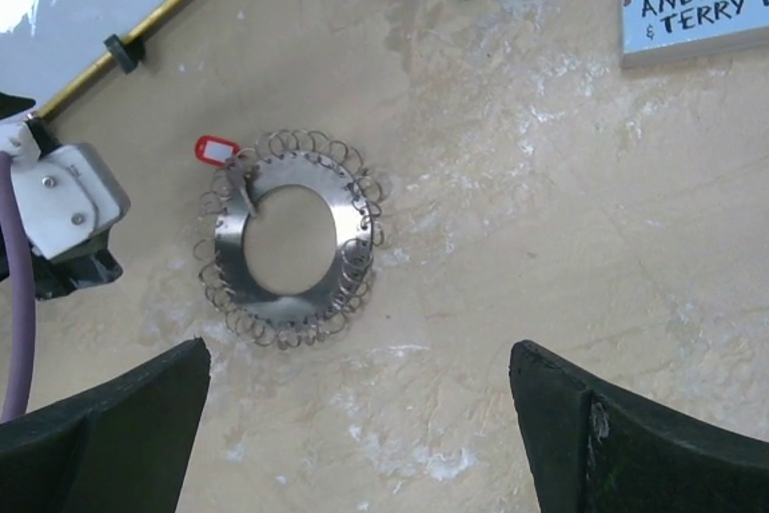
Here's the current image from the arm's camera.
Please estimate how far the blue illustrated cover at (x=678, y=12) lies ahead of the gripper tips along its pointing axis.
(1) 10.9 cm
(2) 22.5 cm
(2) 22.5 cm
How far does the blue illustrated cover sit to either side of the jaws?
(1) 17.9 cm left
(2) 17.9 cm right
(2) 17.9 cm right
